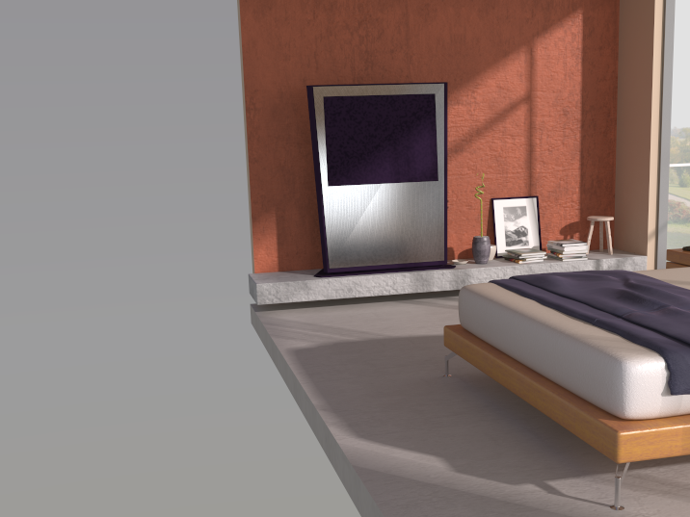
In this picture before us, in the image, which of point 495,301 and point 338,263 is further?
point 338,263

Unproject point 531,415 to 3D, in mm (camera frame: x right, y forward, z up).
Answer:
(947, 4302, -797)

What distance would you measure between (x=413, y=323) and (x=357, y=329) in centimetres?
46

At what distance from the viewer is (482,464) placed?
368 centimetres

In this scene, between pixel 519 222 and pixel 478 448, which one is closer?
pixel 478 448

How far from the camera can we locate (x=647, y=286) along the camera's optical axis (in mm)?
4281

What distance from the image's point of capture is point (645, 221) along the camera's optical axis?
774cm

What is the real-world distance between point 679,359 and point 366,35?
16.4 feet

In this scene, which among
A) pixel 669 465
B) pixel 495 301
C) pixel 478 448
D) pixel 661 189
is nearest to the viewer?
pixel 669 465

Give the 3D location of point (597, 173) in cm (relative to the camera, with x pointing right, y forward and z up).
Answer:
(240, 816, 80)

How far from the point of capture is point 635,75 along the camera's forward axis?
7.78 m

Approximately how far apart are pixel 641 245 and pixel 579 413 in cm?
480

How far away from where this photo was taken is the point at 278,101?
7.42m

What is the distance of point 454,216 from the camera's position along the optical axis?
25.9ft

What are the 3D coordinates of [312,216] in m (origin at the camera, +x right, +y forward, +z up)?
(-0.29, 7.61, 0.37)

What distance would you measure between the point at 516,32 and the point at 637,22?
1.07m

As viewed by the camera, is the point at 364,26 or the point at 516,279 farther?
the point at 364,26

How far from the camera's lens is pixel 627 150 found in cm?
797

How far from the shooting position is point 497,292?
15.2ft

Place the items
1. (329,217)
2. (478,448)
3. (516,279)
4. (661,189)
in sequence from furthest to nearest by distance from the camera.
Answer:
(661,189) → (329,217) → (516,279) → (478,448)

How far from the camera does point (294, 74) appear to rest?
24.3 feet

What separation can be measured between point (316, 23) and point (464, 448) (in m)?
4.61

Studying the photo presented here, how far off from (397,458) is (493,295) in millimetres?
1185
